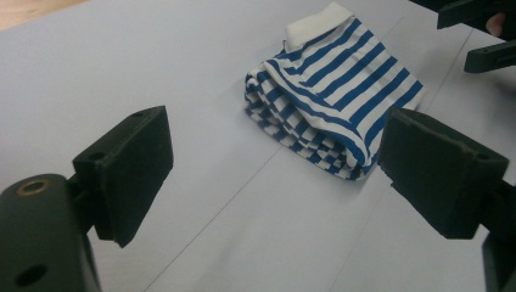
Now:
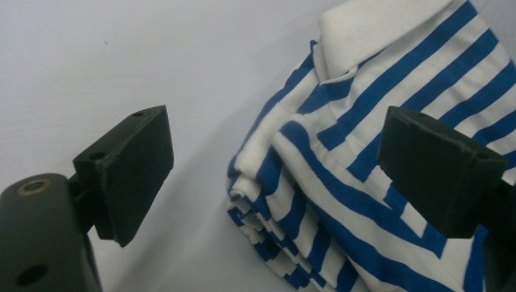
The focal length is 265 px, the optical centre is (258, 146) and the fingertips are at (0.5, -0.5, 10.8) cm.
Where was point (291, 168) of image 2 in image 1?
[272, 76]
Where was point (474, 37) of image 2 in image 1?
[361, 33]
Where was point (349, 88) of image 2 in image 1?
[301, 55]
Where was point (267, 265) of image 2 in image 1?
[264, 132]
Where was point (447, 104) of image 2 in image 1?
[351, 63]
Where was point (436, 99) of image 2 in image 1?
[345, 61]
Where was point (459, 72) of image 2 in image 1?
[355, 48]
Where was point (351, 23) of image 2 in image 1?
[299, 28]
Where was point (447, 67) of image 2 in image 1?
[350, 47]
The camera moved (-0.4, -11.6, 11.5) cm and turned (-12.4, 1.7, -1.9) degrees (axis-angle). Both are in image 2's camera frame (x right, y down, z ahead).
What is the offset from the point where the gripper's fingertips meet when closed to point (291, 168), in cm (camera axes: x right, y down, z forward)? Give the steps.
In image 1: (272, 76)
Lens distortion: small
Without the rotation = (272, 76) rotated by (12.4, -1.7, 1.9) degrees = (268, 10)
Disparity in y = 10 - 168 = -158 px
Pixels from centre = 10 - 146 = -136 px
Depth = (focal length * move down - pixels from centre * move ahead) / disparity = (265 * (-11.6) - (-136) * 11.5) / (-158) = (-3074 - (-1564)) / (-158) = -1510 / (-158) = 9.6 cm
Right of the camera = (x - centre x) * depth / focal length = (291 - 258) * 9.6 / 265 = 1.2 cm
Down from the camera = (y - centre y) * depth / focal length = (168 - 146) * 9.6 / 265 = 0.8 cm
From the fingertips = (right, down, depth) - fingertips = (1.2, 0.8, 9.6) - (0.5, -0.5, 10.8) = (0.7, 1.3, -1.2) cm
Would closing now pinch that exact spot? yes
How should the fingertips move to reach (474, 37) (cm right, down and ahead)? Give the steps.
In image 1: (361, 33)
Lens distortion: small
Without the rotation = (361, 33) rotated by (12.4, -1.7, 1.9) degrees = (370, -37)
Disparity in x = 370 - 474 = -104 px
Pixels from centre = 370 - 258 = 112 px
Depth = (focal length * move right - pixels from centre * move ahead) / disparity = (265 * (-0.4) - 112 * 11.5) / (-104) = (-106 - 1288) / (-104) = -1394 / (-104) = 13.4 cm
Right of the camera = (x - centre x) * depth / focal length = (474 - 258) * 13.4 / 265 = 10.9 cm
Down from the camera = (y - centre y) * depth / focal length = (37 - 146) * 13.4 / 265 = -5.5 cm
From the fingertips = (right, down, depth) - fingertips = (10.9, -5.5, 13.4) - (0.5, -0.5, 10.8) = (10.4, -5.0, 2.6) cm
Would closing now pinch that exact spot? no
